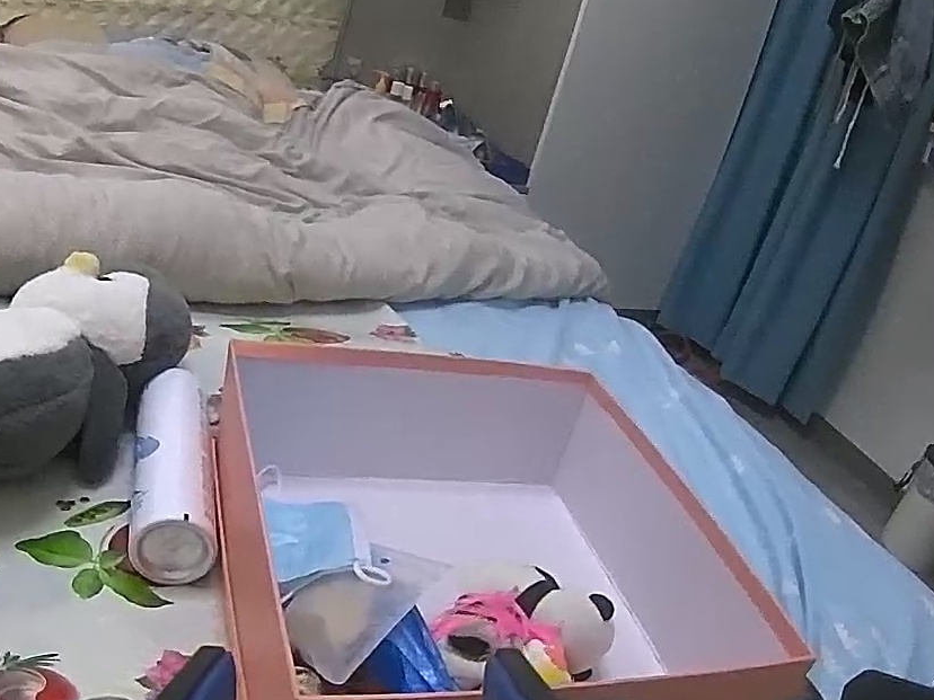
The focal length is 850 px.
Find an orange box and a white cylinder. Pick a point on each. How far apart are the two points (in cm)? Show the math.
Orange box: pixel (454, 458), depth ≈ 71.7 cm
White cylinder: pixel (172, 488), depth ≈ 56.0 cm
Offset across the image ≈ 20.7 cm
Depth offset = 71.7 - 56.0 = 15.7 cm
Distance = sqrt(offset across the image^2 + depth offset^2) = sqrt(20.7^2 + 15.7^2) = 26.0 cm
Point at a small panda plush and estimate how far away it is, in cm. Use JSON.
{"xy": [579, 616], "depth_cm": 52.0}
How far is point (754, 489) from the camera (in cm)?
82.6
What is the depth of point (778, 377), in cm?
232.2
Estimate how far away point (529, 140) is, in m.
2.08
